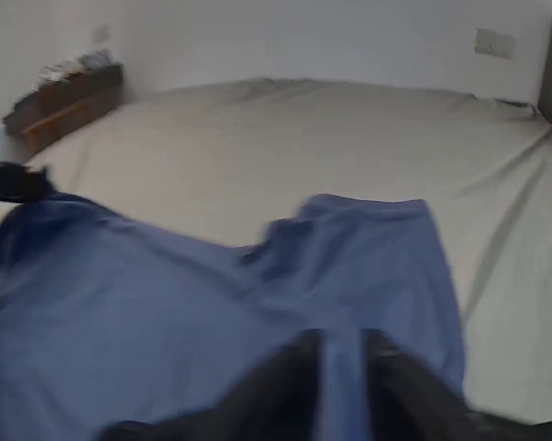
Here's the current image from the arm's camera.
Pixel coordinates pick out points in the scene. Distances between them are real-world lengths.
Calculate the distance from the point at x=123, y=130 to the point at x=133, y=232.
roughly 57.3 centimetres
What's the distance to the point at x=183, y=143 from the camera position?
roughly 55.5 centimetres
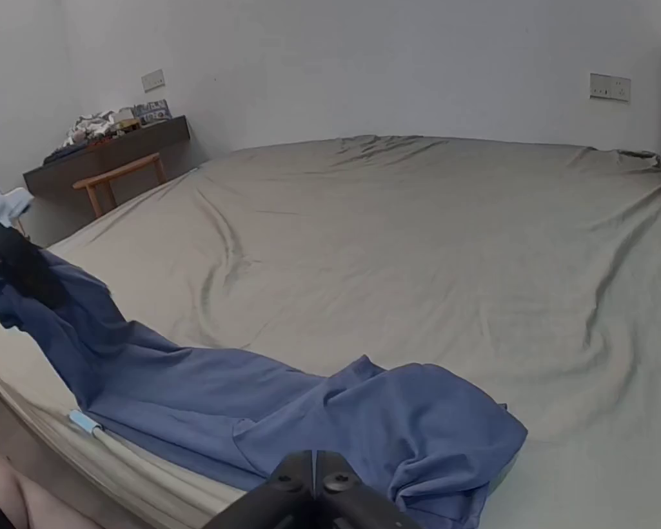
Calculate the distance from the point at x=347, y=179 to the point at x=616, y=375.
roughly 82.8 centimetres
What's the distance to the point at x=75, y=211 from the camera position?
roughly 207.8 centimetres
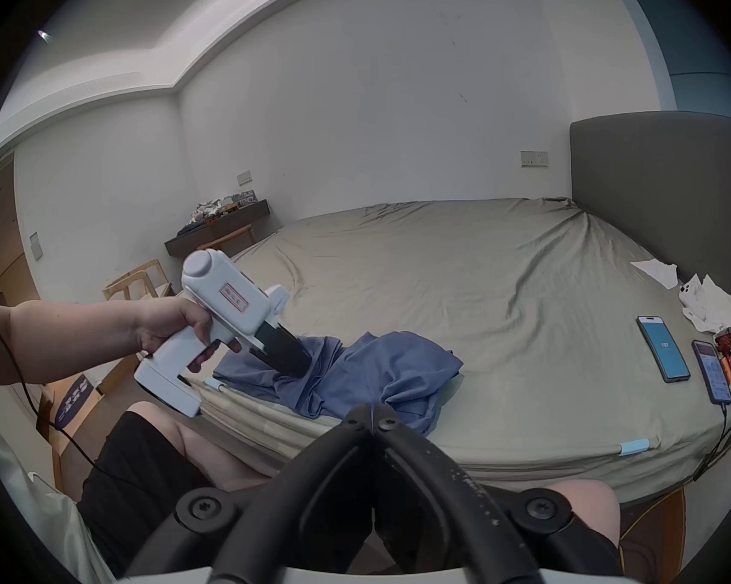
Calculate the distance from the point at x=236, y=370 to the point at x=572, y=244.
roughly 97.5 centimetres
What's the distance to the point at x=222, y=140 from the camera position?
roughly 170.3 centimetres
